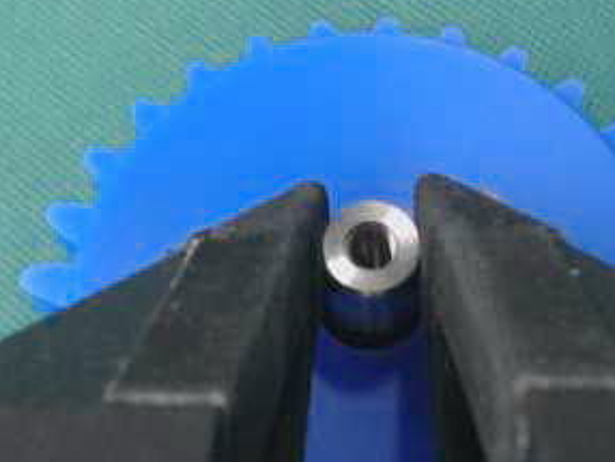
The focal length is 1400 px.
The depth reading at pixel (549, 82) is 22 cm.
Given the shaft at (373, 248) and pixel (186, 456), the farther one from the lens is the shaft at (373, 248).
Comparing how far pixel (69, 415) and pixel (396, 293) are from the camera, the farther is pixel (396, 293).
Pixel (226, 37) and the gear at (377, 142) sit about 6 cm from each other.
